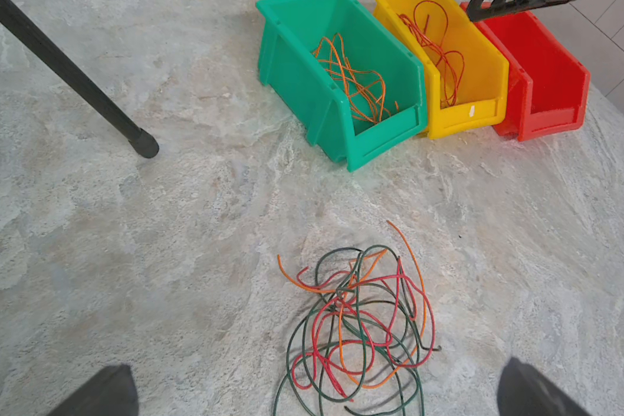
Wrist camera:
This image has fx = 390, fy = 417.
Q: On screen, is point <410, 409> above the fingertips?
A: no
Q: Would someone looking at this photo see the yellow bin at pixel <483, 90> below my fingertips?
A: no
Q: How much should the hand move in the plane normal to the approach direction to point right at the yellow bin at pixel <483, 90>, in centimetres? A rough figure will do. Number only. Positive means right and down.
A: 20, 6
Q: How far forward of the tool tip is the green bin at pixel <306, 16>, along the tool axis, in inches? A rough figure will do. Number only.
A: 16
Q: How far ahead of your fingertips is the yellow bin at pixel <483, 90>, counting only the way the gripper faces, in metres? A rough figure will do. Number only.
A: 0.40
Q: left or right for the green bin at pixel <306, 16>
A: left
